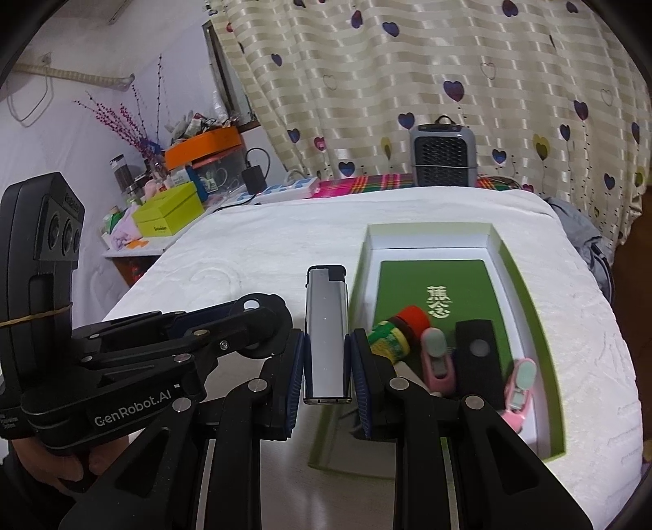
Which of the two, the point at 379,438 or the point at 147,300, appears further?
the point at 147,300

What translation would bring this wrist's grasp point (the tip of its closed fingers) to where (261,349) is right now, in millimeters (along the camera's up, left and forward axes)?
(-10, 39, 14)

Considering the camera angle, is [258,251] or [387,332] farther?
[258,251]

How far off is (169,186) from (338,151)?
0.62 metres

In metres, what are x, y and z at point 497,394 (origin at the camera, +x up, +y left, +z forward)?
(-0.067, -0.094, 0.100)

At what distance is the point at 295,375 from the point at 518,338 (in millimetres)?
182

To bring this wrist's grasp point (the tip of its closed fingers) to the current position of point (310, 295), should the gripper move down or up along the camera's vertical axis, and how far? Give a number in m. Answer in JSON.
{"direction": "up", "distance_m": 0.025}

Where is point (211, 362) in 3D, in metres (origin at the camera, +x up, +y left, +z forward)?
(-0.041, 0.052, 0.101)

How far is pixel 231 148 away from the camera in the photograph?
2.504 feet

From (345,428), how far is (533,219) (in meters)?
0.36

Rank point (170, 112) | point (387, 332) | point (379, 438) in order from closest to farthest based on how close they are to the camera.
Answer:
point (379, 438) → point (387, 332) → point (170, 112)

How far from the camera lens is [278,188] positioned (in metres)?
0.57

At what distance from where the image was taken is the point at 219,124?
69.8 centimetres

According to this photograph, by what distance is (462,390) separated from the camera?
0.365 feet

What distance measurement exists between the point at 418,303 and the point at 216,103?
0.94 m

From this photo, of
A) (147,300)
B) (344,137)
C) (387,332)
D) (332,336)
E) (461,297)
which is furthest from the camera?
(344,137)

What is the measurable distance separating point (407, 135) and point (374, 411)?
668mm

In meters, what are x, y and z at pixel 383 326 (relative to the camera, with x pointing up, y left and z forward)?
(-0.038, -0.041, 0.169)

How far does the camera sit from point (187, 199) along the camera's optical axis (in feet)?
2.12

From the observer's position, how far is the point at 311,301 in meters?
0.13

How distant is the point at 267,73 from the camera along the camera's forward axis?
0.56m

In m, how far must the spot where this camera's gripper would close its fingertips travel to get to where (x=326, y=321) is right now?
0.01

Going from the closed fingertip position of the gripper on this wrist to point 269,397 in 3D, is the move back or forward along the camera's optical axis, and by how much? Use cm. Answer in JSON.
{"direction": "back", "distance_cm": 5.5}

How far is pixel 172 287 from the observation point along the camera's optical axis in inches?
13.66

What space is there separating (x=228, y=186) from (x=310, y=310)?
827mm

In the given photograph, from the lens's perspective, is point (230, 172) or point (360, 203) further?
point (230, 172)

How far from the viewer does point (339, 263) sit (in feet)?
0.97
